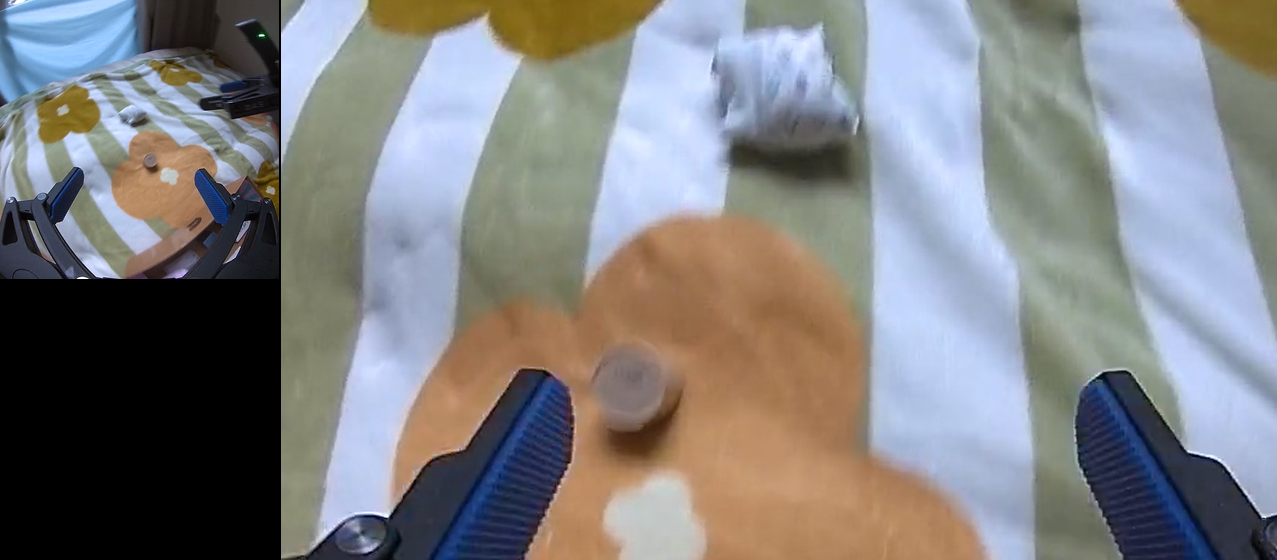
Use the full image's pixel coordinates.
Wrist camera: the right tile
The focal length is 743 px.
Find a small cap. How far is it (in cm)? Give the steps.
Location: (633, 385)
Endpoints: (619, 344), (653, 427)
Size in pixels = sqrt((653 - 619)^2 + (427 - 344)^2) = 90 px
True size: about 3.8 cm
Depth = focal length * true size / size in pixels = 743 * 3.8 / 90 = 31.4 cm
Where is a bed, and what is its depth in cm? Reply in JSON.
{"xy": [1058, 208], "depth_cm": 36.5}
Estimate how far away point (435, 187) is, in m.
0.361
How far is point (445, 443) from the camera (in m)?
0.311
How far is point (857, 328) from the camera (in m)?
0.326
